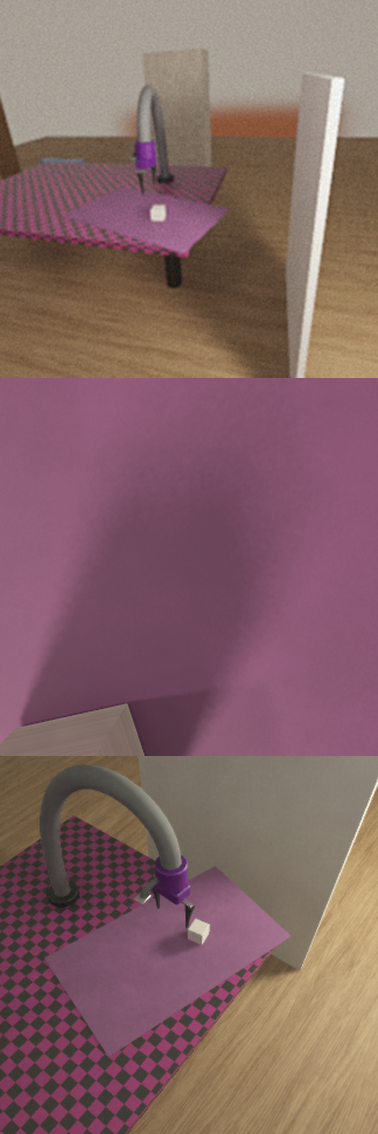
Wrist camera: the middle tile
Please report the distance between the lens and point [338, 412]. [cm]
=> I'd estimate 17.4 cm.
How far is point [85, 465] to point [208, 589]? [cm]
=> It comes to 5.7 cm.
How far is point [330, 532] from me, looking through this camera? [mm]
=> 181 mm from the camera.
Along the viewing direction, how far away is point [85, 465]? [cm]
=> I'd say 19.0 cm.
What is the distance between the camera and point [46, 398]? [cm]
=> The camera is 18.8 cm from point [46, 398].
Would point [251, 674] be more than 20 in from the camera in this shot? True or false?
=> false
